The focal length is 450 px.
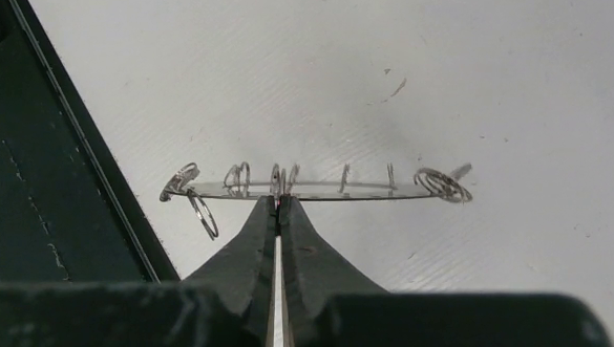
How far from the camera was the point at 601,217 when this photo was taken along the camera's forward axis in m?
0.325

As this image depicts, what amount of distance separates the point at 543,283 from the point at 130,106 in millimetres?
354

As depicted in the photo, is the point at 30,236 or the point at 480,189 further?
the point at 30,236

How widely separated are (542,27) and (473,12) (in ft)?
0.162

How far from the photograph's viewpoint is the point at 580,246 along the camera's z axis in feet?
1.071

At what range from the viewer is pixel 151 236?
0.381 m

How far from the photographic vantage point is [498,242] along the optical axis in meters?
0.335

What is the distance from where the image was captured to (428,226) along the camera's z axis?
34.3 centimetres

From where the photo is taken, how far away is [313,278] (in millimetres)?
82

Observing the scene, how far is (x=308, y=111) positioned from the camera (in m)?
0.362

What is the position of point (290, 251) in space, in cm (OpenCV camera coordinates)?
(-0.4, 1.7, 9.8)

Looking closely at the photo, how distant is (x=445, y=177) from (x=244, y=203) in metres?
0.157

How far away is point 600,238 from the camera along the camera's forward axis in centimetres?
32.4

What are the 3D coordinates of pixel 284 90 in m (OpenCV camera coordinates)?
(-0.018, -0.068, 0.366)

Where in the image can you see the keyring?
(362,194)

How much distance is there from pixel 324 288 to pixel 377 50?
305mm

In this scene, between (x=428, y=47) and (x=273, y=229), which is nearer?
(x=273, y=229)
